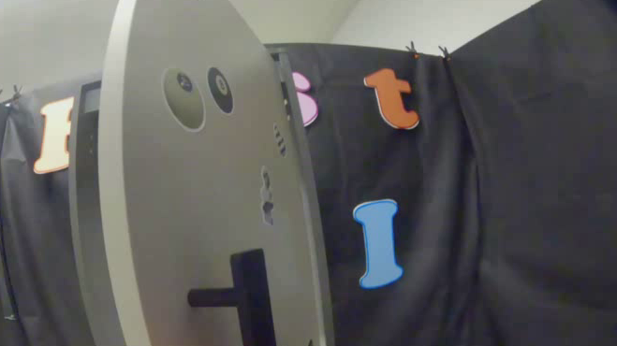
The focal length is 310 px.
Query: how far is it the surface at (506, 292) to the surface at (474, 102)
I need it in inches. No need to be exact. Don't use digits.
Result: Thirty inches
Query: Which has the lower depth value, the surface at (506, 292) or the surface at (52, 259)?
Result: The surface at (52, 259)
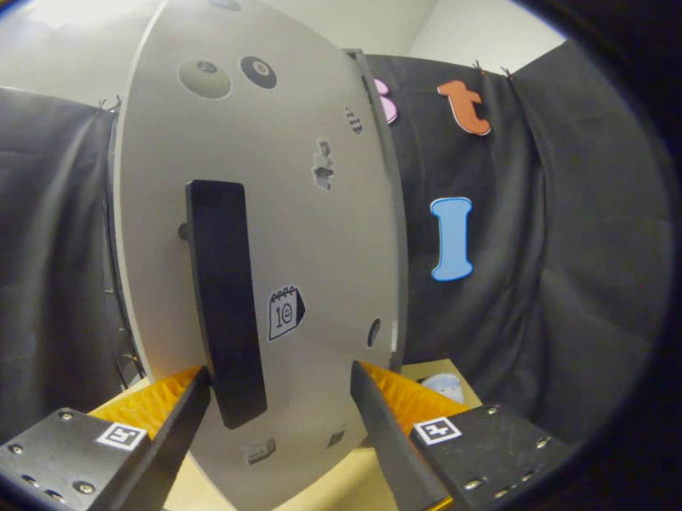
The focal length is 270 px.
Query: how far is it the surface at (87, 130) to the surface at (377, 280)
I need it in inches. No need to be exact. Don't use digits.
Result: Forty-seven inches
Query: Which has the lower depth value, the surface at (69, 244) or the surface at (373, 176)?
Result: The surface at (373, 176)
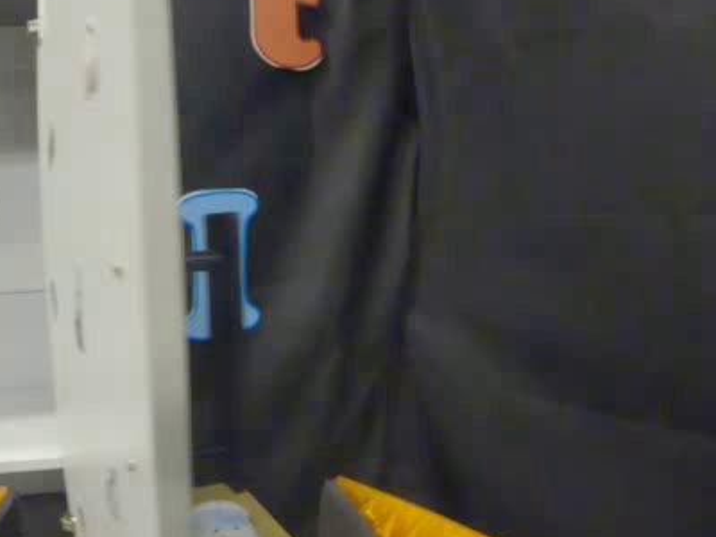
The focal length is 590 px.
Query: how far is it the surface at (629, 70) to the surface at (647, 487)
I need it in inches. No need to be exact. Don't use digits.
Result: Twenty-nine inches
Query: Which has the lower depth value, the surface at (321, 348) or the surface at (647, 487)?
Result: The surface at (647, 487)
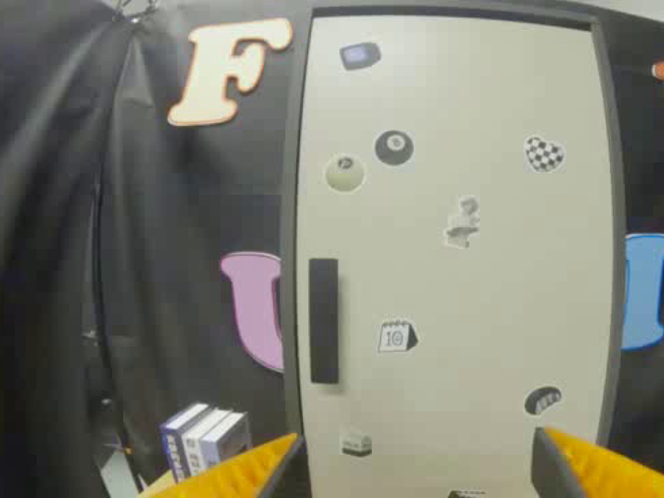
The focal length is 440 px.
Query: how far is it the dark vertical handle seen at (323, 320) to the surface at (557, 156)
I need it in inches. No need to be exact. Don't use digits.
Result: Twelve inches
